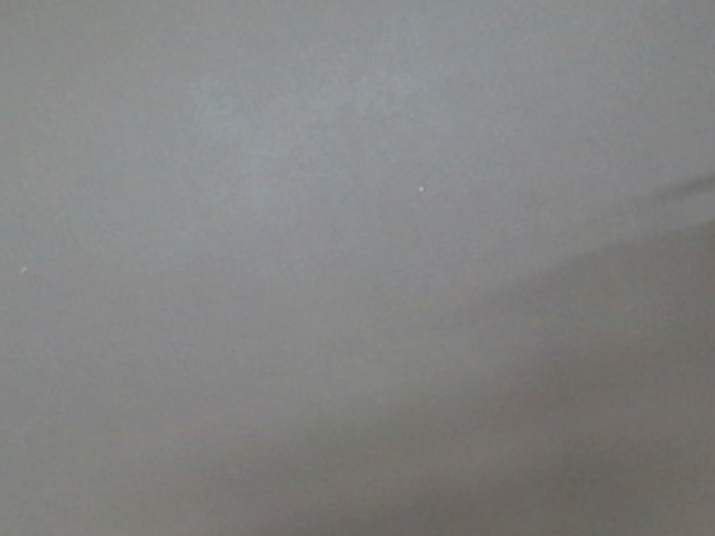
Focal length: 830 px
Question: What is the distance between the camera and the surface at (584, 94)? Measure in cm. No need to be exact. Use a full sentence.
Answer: By my estimate, the surface at (584, 94) is 55 centimetres from the camera.

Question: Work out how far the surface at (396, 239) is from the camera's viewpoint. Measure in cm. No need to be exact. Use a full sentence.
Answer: From where the picture was taken, the surface at (396, 239) is about 56 centimetres away.

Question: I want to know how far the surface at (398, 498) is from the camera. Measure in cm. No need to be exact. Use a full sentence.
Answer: The surface at (398, 498) lies at roughly 56 centimetres from the camera.

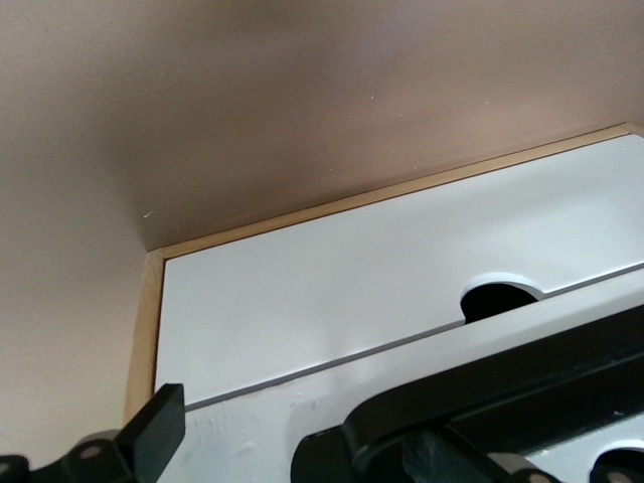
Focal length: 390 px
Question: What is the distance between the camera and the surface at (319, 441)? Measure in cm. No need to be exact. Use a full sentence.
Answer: By my estimate, the surface at (319, 441) is 14 centimetres from the camera.

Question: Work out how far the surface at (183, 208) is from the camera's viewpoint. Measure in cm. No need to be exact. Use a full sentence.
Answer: From where the picture was taken, the surface at (183, 208) is about 23 centimetres away.

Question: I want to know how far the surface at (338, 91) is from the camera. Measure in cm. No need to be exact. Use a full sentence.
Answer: The surface at (338, 91) lies at roughly 21 centimetres from the camera.

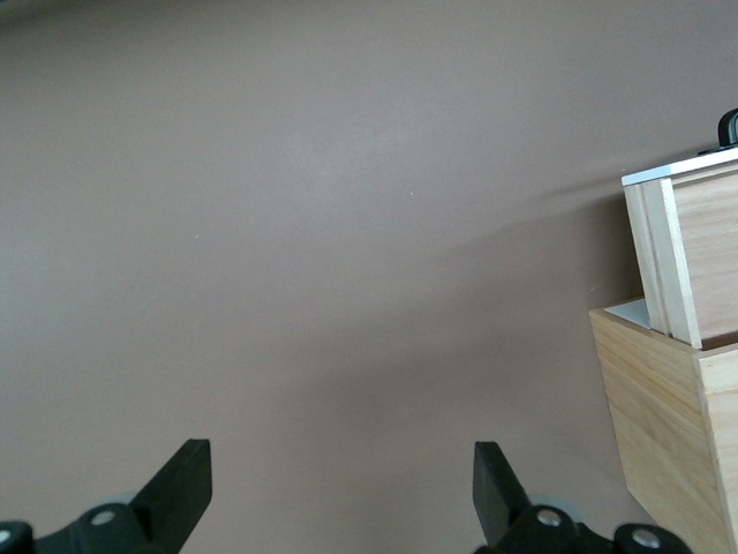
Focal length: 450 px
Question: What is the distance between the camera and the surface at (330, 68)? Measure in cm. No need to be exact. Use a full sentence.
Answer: By my estimate, the surface at (330, 68) is 53 centimetres from the camera.

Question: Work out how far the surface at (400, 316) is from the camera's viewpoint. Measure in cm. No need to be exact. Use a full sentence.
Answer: From where the picture was taken, the surface at (400, 316) is about 57 centimetres away.

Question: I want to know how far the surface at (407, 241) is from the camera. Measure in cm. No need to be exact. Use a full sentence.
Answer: The surface at (407, 241) lies at roughly 56 centimetres from the camera.

